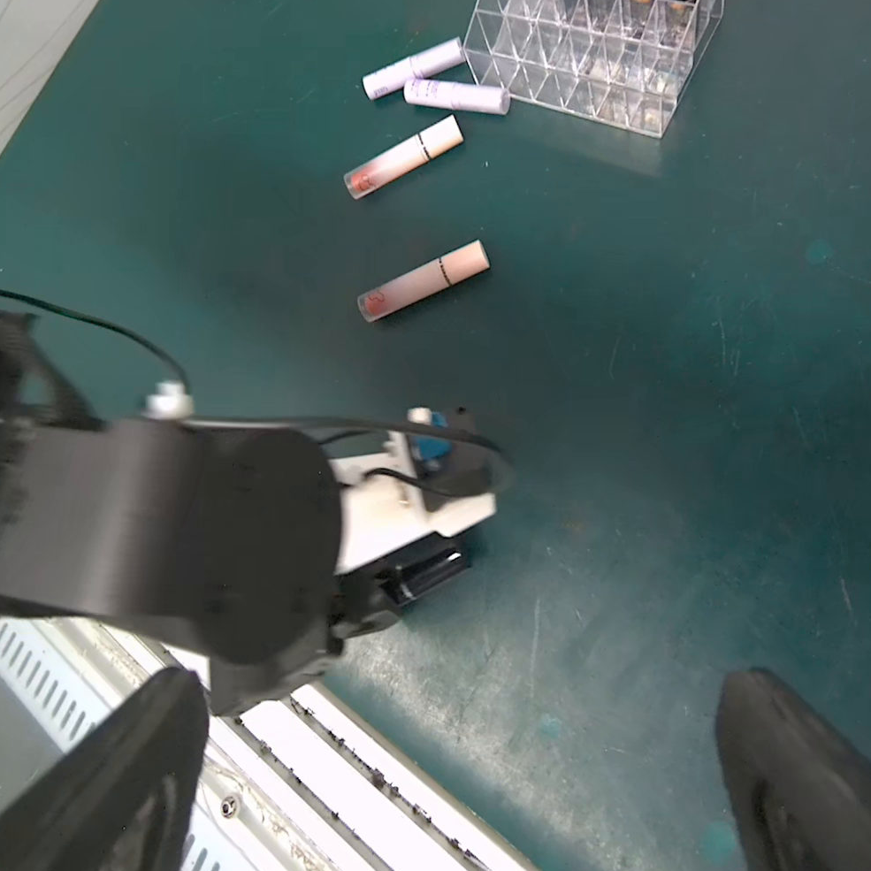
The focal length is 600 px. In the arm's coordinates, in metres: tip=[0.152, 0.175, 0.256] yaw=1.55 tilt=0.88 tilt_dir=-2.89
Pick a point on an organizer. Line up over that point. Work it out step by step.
Organizer: at (581, 27)
Going straight down, the gripper lands at: (594, 643)
Gap right in the image ~ 0.023 m (as if seen from straight overhead; perspective puts the point's pixel left of the landing spot)
Gap up in the image ~ 0.359 m
Image right, in the arm's axes = (cos(yaw), sin(yaw)) = (cos(1.55), sin(1.55)) = (0.021, 1.000)
Image up, in the arm's axes = (-sin(yaw), cos(yaw)) = (-1.000, 0.021)
Move = gap right * image right + gap up * image up = 0.023 * (0.021, 1.000) + 0.359 * (-1.000, 0.021) = (-0.359, 0.031) m
New position = tip + move = (0.152, 0.175) + (-0.359, 0.031) = (-0.207, 0.206) m
Length of the move = sqrt((-0.359)**2 + 0.031**2) = 0.360 m
Lined up before moving (within 0.02 m)? 0.360 >= 0.02, so no
